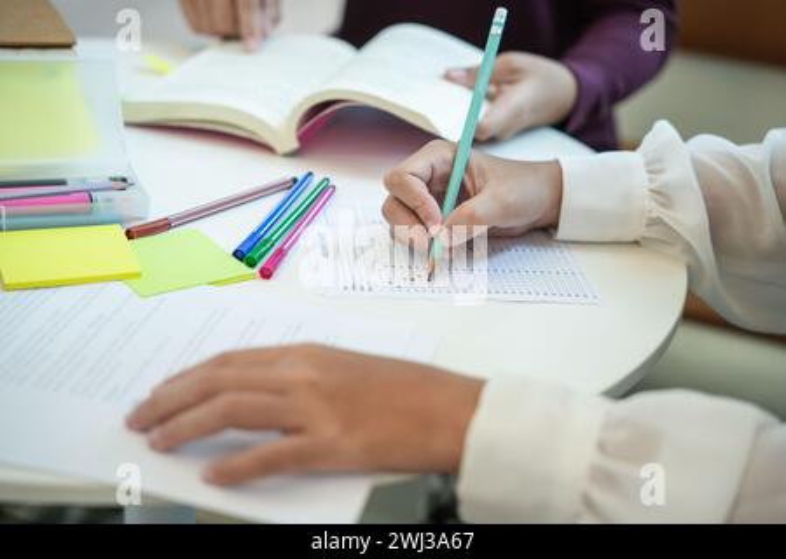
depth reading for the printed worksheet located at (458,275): 812 mm
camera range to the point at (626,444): 673 mm
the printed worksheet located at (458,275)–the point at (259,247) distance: 118 mm
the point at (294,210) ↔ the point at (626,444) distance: 281 mm
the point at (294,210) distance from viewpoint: 855 mm
